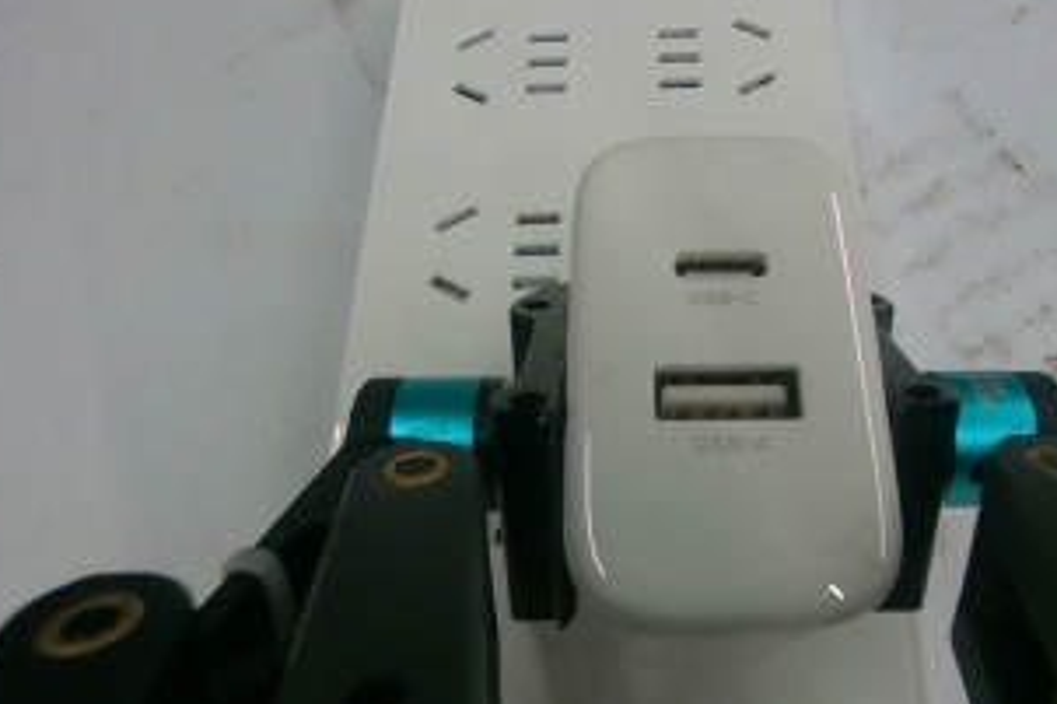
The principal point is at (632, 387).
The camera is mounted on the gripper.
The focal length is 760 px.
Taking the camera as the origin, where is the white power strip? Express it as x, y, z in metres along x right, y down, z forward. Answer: (-0.008, -0.060, 0.145)
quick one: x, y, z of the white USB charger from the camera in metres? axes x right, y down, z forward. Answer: (0.012, 0.002, 0.088)
